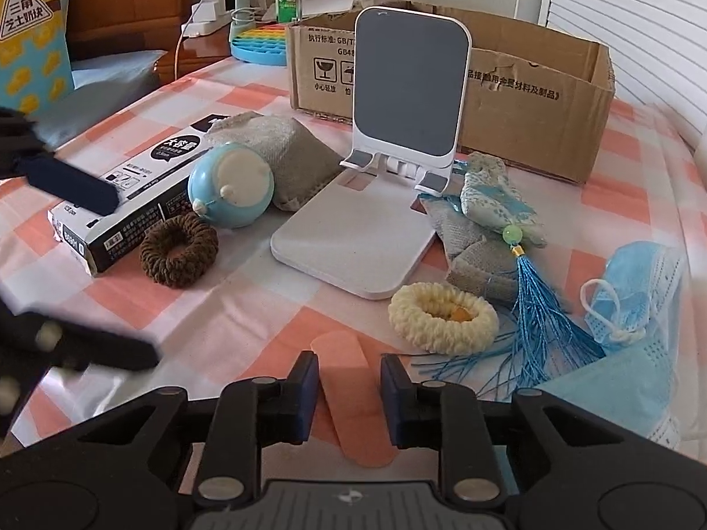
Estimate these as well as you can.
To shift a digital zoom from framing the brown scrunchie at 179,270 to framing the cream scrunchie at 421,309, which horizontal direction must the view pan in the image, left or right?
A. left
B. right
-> B
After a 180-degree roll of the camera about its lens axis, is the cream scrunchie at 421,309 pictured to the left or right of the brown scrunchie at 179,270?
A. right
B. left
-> B
